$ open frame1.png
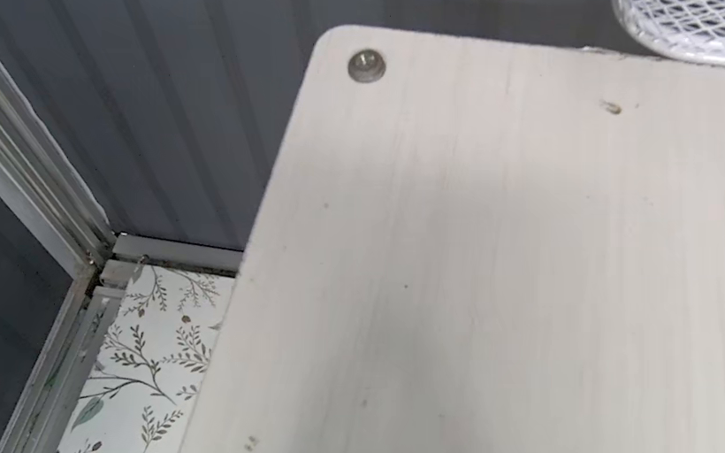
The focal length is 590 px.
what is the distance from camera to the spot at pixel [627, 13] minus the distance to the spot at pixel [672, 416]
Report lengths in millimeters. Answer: Something like 68 millimeters.
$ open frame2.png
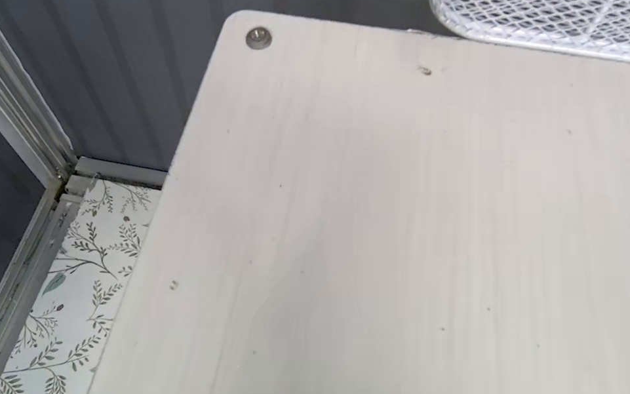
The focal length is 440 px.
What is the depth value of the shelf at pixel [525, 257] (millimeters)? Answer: 166 millimeters, roughly.
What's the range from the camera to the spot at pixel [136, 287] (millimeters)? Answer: Approximately 149 millimeters.
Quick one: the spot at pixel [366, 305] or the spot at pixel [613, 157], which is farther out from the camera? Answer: the spot at pixel [613, 157]
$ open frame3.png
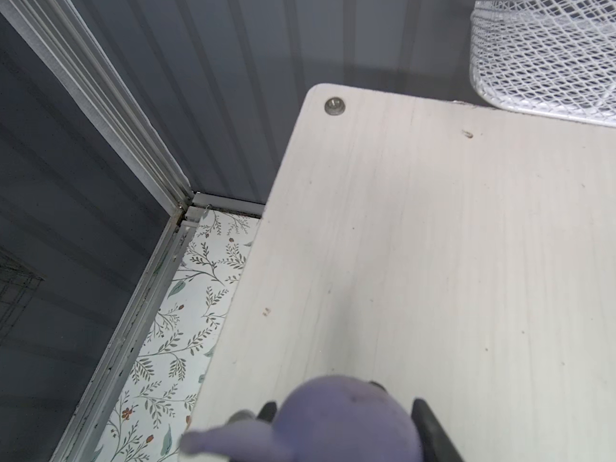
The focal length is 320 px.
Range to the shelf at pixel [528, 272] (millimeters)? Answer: It's about 134 millimeters away.
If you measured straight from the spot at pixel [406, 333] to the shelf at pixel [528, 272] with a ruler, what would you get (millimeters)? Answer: My estimate is 63 millimeters.
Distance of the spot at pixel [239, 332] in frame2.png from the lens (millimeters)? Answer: Depth: 145 millimeters.
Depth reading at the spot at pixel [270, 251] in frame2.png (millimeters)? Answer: Depth: 160 millimeters.
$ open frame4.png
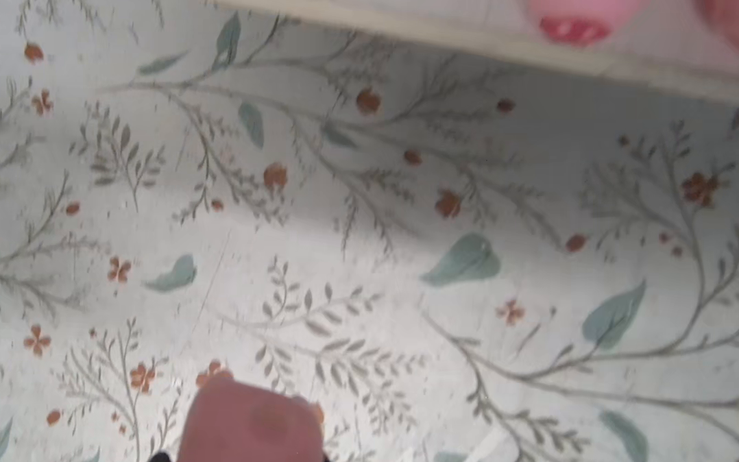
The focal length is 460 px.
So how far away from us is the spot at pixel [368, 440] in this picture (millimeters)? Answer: The camera is 213 millimeters from the spot at pixel [368, 440].
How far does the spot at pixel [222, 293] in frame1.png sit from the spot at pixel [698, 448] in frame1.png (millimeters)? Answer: It's about 483 millimeters.
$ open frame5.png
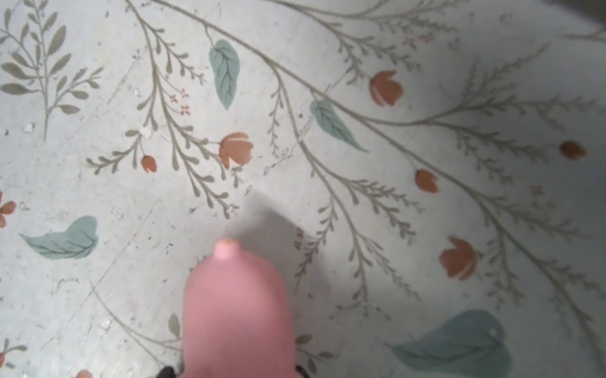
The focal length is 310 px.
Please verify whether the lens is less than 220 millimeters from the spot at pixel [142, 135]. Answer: Yes
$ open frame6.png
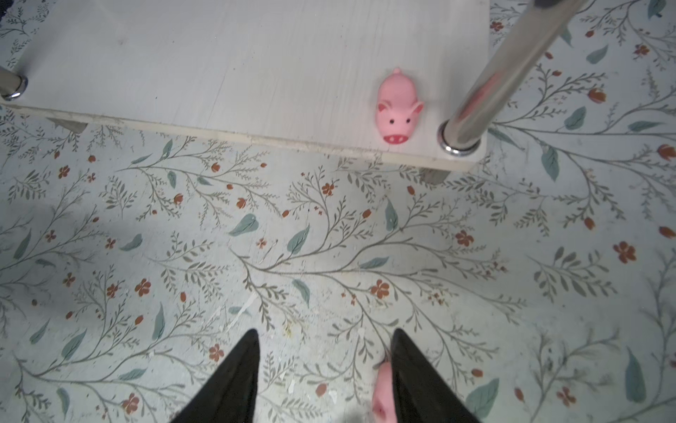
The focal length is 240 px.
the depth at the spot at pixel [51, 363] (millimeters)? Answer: 238 millimeters from the camera.
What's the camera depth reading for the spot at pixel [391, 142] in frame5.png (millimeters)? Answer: That's 111 millimeters.
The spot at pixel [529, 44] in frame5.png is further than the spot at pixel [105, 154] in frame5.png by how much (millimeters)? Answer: Around 24 millimeters, I think.
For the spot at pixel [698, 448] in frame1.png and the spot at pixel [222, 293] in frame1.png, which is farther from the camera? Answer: I think the spot at pixel [222, 293] in frame1.png.
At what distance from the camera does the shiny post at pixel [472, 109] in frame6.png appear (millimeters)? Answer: Roughly 148 millimeters.
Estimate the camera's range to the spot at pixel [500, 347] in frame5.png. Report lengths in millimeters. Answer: The depth is 106 millimeters.
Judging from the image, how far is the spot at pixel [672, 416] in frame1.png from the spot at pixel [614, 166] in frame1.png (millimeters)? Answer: About 70 millimeters.
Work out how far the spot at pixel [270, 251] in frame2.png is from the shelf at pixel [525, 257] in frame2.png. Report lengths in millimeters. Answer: 91 millimeters
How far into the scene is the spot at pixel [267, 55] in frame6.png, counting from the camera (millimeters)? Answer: Roughly 228 millimeters from the viewpoint.
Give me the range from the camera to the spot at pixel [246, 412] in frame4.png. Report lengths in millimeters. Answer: Maybe 78 millimeters.
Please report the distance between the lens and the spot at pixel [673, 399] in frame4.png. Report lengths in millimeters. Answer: About 227 millimeters.
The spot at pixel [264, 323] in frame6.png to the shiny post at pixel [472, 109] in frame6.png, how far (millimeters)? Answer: Somewhere around 231 millimeters.
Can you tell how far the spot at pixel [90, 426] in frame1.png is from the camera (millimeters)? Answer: Maybe 502 millimeters.
